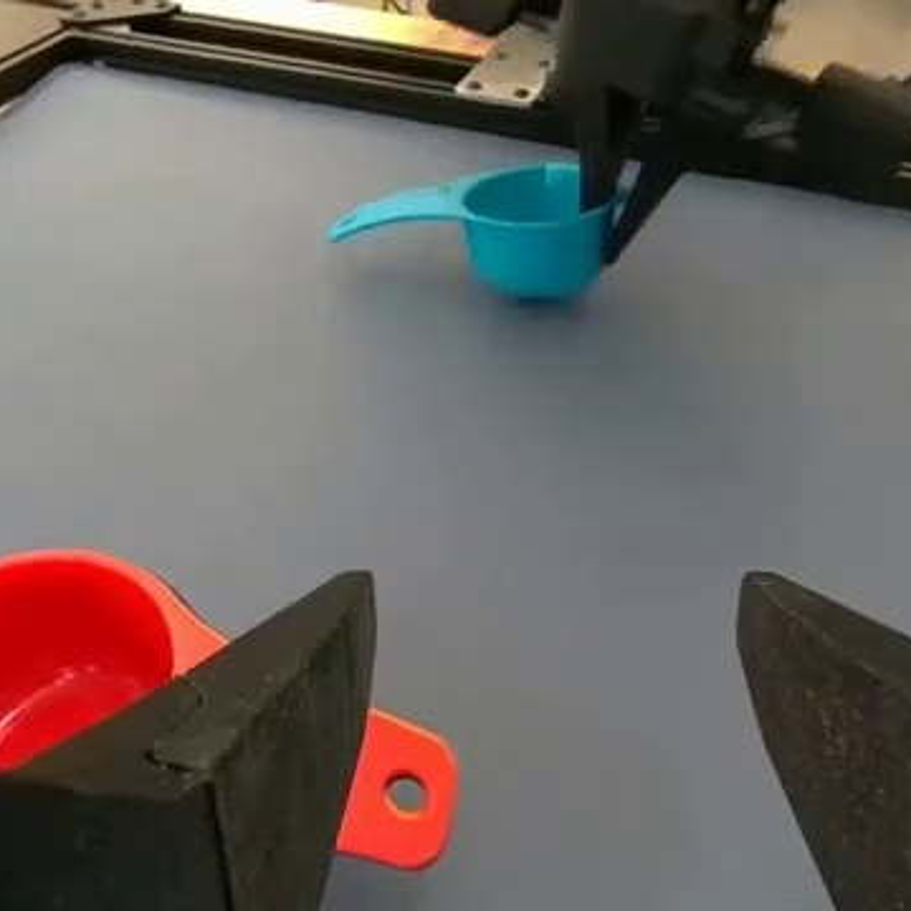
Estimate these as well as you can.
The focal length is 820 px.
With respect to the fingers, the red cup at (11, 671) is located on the left.
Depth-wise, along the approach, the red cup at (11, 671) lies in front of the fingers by 7.2 cm.
